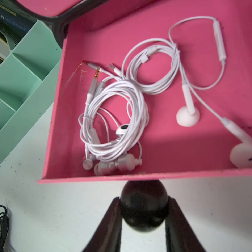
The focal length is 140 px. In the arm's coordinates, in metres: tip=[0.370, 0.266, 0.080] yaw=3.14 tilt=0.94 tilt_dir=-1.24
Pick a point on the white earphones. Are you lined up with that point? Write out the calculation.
White earphones: pixel (117, 117)
Spot straight below the gripper: (141, 206)
Error right in the picture ≈ -0.031 m
Error up in the picture ≈ 0.071 m
Picture right, in the arm's axes = (cos(yaw), sin(yaw)) = (cos(3.14), sin(3.14)) = (-1.000, 0.002)
Picture up, in the arm's axes = (-sin(yaw), cos(yaw)) = (-0.002, -1.000)
Move = error right × picture right + error up × picture up = -0.031 × (-1.000, 0.002) + 0.071 × (-0.002, -1.000) = (0.031, -0.071) m
Target = tip + move = (0.370, 0.266) + (0.031, -0.071) = (0.401, 0.195) m
Distance to move = √(0.031² + (-0.071)²) = 0.077 m
Lined up (within 0.02 m)? 0.077 ≥ 0.02, so no
